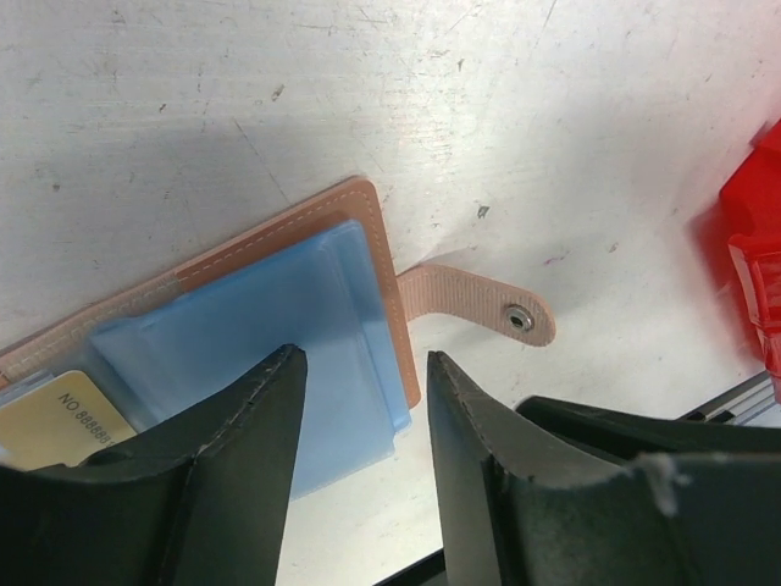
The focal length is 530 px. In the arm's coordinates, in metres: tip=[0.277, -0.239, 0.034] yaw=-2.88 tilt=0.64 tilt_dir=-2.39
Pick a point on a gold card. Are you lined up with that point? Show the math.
Gold card: pixel (59, 424)
Going straight down, the gripper lands at: (340, 334)
Offset right in the image ≈ -0.076 m
Offset up in the image ≈ 0.000 m
Image right, in the arm's axes = (cos(yaw), sin(yaw)) = (cos(-2.88), sin(-2.88)) = (-0.966, -0.259)
Image up, in the arm's axes = (-sin(yaw), cos(yaw)) = (0.259, -0.966)
Move = offset right * image right + offset up * image up = -0.076 * (-0.966, -0.259) + 0.000 * (0.259, -0.966) = (0.073, 0.020) m
Goal = tip + move = (0.277, -0.239) + (0.073, 0.020) = (0.350, -0.219) m
Distance to move = sqrt(0.073^2 + 0.020^2) = 0.076 m
Lined up (within 0.02 m)? 0.076 >= 0.02, so no
